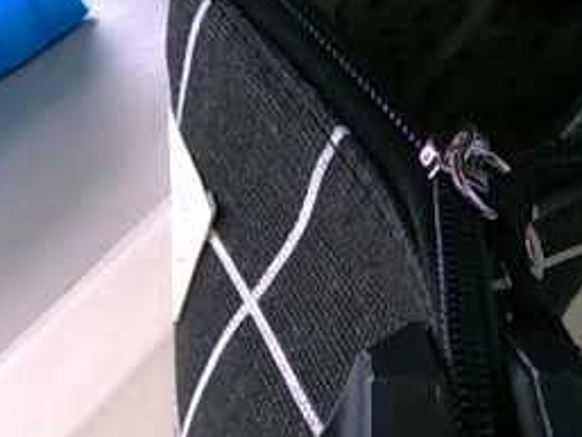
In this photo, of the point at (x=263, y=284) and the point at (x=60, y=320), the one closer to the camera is the point at (x=263, y=284).
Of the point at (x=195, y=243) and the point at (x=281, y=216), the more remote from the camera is the point at (x=195, y=243).
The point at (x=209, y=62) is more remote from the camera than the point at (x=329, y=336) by 3.2 centimeters.
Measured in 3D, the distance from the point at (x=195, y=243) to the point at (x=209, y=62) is 3.1 centimeters.
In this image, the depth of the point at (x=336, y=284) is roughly 11.6 centimeters.
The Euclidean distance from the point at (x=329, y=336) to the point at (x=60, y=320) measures 21.9 centimeters.
